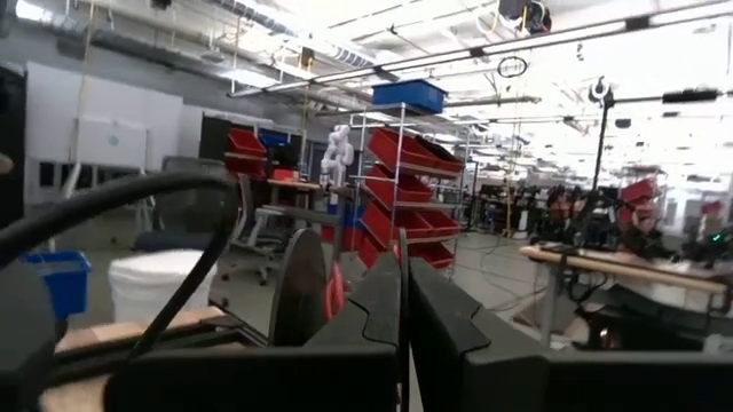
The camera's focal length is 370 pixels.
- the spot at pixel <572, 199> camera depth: 504 cm.
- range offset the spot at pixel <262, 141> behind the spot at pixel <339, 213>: 119 cm.
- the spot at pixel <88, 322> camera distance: 225 cm.
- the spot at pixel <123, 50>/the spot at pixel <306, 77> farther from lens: The spot at pixel <306, 77>.
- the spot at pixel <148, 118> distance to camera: 417 cm.
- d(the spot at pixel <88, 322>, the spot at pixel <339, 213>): 205 cm.
